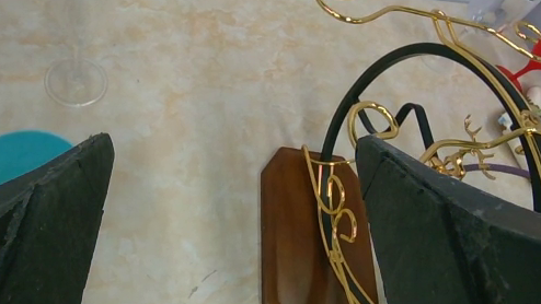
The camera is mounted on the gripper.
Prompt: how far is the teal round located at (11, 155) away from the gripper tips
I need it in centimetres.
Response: approx. 22.1 centimetres

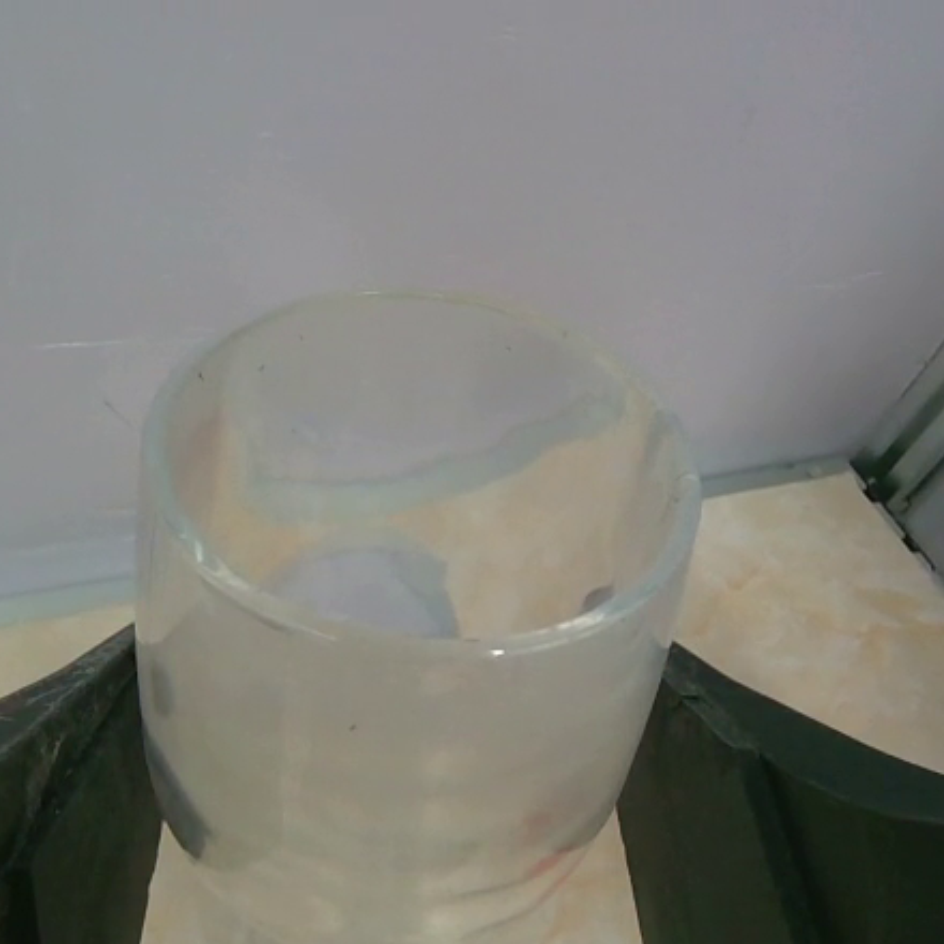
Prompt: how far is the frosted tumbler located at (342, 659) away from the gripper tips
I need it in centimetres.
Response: approx. 6.0 centimetres

